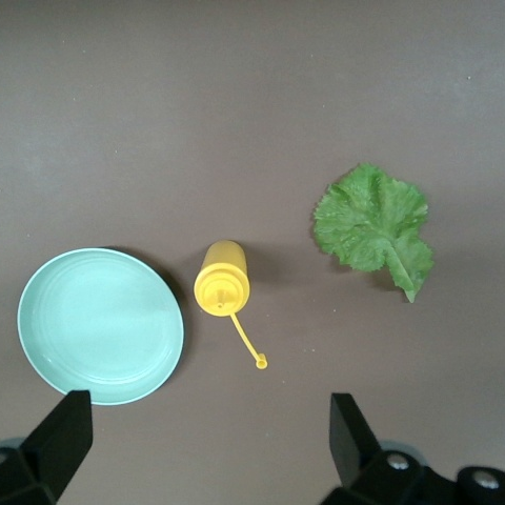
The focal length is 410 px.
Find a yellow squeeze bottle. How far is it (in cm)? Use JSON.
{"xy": [221, 284], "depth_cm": 33.6}
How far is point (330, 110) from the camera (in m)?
0.447
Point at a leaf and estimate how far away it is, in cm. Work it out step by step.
Location: (370, 215)
Edge pixels: (325, 195), (431, 253)
Size in the image = √((431 − 325)² + (253 − 195)²) = 121 px
Real size ≈ 14.0 cm
Depth = focal length × real size / size in the image = 410 × 14.0 / 121 = 47.4 cm
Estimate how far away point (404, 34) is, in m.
0.428
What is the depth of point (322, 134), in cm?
45.2
